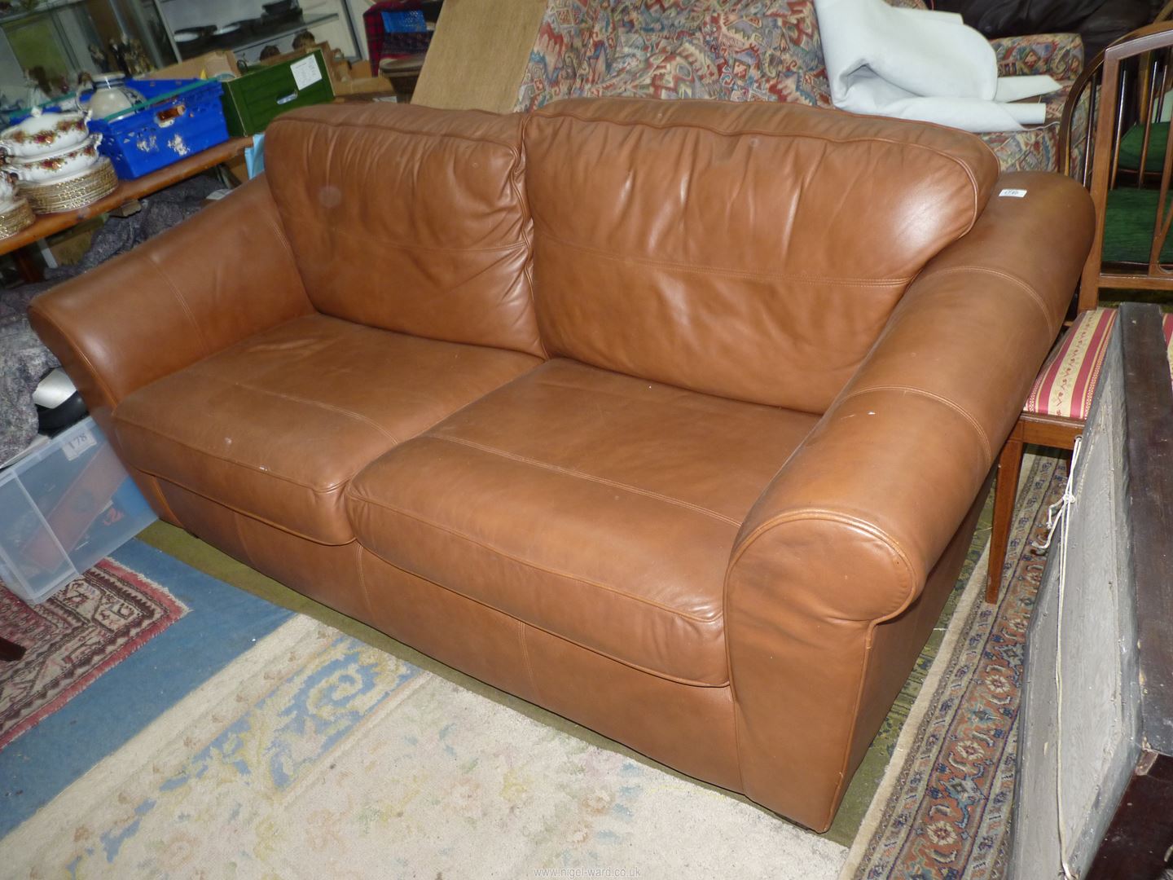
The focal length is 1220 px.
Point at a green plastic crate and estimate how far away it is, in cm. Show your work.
Location: (274, 93)
Opposite edges: (224, 115), (325, 69)
Span in the image = sqrt((325 - 224)^2 + (115 - 69)^2) = 111 px
True span ≈ 30.0 cm
Depth = focal length * true span / span in the image = 1220 * 30.0 / 111 = 329.7 cm
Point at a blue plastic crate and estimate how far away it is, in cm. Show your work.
Location: (162, 125)
Opposite edges: (103, 151), (220, 100)
Span in the image = sqrt((220 - 103)^2 + (151 - 100)^2) = 128 px
True span ≈ 32.8 cm
Depth = focal length * true span / span in the image = 1220 * 32.8 / 128 = 312.6 cm
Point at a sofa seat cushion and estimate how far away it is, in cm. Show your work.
Location: (583, 511)
Opposite edges: (347, 496), (741, 517)
Span in the image = sqrt((741 - 347)^2 + (517 - 496)^2) = 395 px
True span ≈ 70.2 cm
Depth = focal length * true span / span in the image = 1220 * 70.2 / 395 = 216.8 cm
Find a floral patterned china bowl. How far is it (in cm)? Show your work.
Location: (56, 162)
Opposite edges: (15, 173), (98, 151)
Span in the image = sqrt((98 - 15)^2 + (173 - 151)^2) = 86 px
True span ≈ 20.4 cm
Depth = focal length * true span / span in the image = 1220 * 20.4 / 86 = 289.4 cm
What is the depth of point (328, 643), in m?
2.580
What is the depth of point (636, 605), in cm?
199.0
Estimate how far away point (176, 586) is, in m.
2.810
